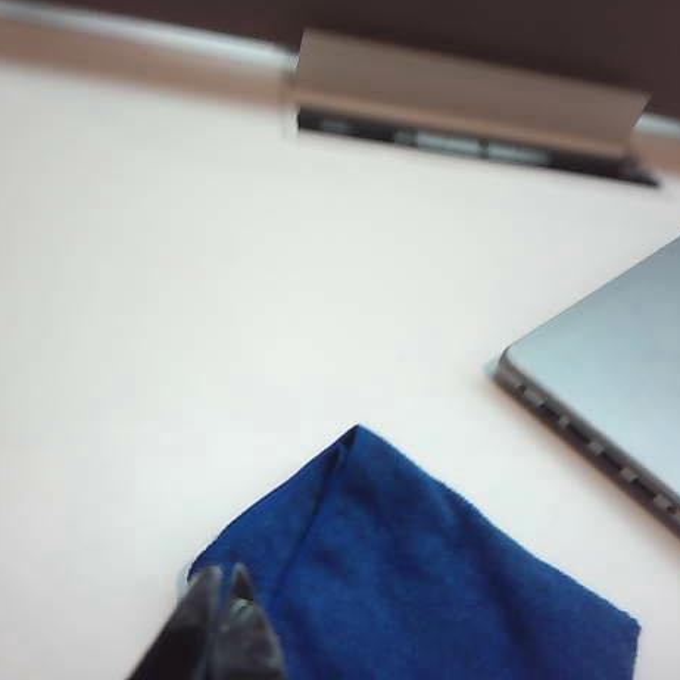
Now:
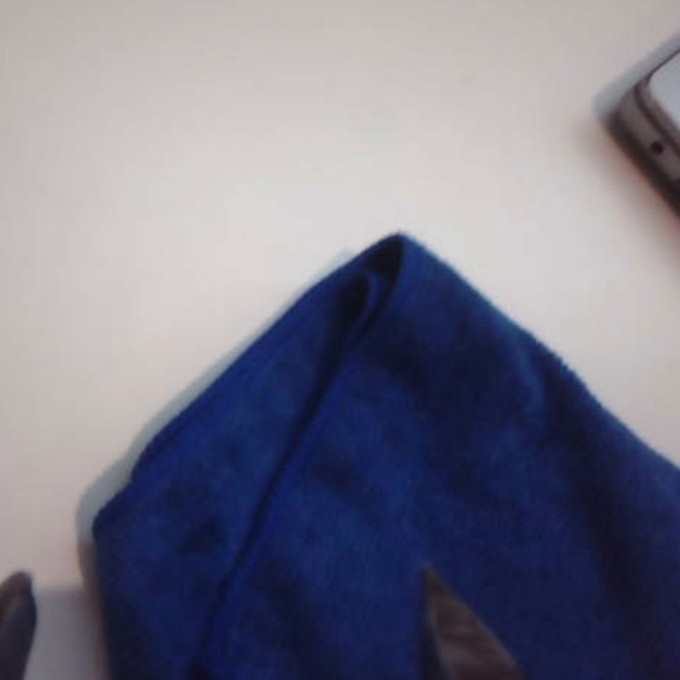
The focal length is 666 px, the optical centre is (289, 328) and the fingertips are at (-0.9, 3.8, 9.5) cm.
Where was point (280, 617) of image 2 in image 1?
[295, 634]
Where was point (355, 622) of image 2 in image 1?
[340, 638]
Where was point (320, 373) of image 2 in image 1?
[316, 505]
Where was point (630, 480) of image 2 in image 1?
[517, 568]
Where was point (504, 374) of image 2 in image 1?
[425, 502]
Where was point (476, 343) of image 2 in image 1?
[405, 483]
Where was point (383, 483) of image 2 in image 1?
[356, 564]
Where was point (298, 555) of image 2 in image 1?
[305, 600]
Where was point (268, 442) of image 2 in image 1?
[286, 541]
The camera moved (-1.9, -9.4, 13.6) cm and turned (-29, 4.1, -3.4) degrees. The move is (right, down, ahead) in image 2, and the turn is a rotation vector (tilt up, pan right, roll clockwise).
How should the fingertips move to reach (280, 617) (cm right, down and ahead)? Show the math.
In image 1: (295, 634)
Lens distortion: small
With the camera's turn undone = (295, 634) rotated by (29, -4.1, 3.4) degrees = (241, 276)
Disparity in y = 276 - 617 = -341 px
Pixels from centre = 276 - 328 = -52 px
Depth = (focal length * move down - pixels from centre * move ahead) / disparity = (666 * (-9.4) - (-52) * 13.6) / (-341) = (-6260.4 - (-707.2)) / (-341) = -5553.2 / (-341) = 16.3 cm
Right of the camera = (x - centre x) * depth / focal length = (280 - 289) * 16.3 / 666 = -0.2 cm
Down from the camera = (y - centre y) * depth / focal length = (617 - 328) * 16.3 / 666 = 7.1 cm
From the fingertips = (right, down, depth) - fingertips = (-0.2, 7.1, 16.3) - (-0.9, 3.8, 9.5) = (0.7, 3.3, 6.8) cm
Between the fingers? no
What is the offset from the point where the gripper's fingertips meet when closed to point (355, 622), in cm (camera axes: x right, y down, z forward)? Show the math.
In image 1: (340, 638)
Lens distortion: small
With the camera's turn undone = (340, 638) rotated by (29, -4.1, 3.4) degrees = (282, 282)
Disparity in y = 282 - 622 = -340 px
Pixels from centre = 282 - 328 = -46 px
Depth = (focal length * move down - pixels from centre * move ahead) / disparity = (666 * (-9.4) - (-46) * 13.6) / (-340) = (-6260.4 - (-625.6)) / (-340) = -5634.8 / (-340) = 16.6 cm
Right of the camera = (x - centre x) * depth / focal length = (355 - 289) * 16.6 / 666 = 1.6 cm
Down from the camera = (y - centre y) * depth / focal length = (622 - 328) * 16.6 / 666 = 7.3 cm
From the fingertips = (right, down, depth) - fingertips = (1.6, 7.3, 16.6) - (-0.9, 3.8, 9.5) = (2.5, 3.5, 7.1) cm
Between the fingers? no
